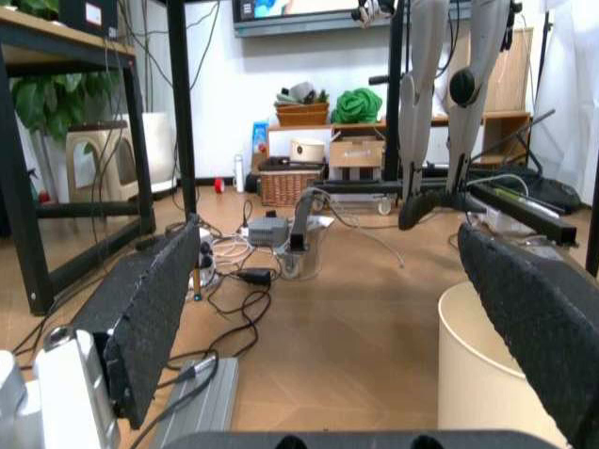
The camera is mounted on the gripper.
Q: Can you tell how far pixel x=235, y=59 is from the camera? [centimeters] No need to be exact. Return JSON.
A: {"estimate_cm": 244}
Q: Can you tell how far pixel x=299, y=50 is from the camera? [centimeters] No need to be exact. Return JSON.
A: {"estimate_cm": 238}
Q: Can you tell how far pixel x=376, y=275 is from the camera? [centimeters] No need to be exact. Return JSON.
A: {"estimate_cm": 118}
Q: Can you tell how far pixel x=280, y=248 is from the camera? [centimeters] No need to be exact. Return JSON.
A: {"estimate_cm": 119}
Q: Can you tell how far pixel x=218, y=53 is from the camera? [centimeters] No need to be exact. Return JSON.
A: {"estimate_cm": 245}
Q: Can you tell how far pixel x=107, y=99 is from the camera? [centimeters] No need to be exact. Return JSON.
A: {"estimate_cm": 234}
